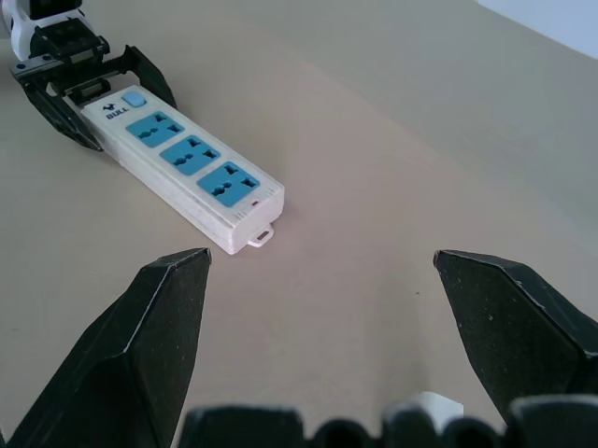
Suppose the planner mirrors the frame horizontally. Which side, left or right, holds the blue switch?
Right.
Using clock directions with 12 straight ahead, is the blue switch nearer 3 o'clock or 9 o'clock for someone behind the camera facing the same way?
9 o'clock.
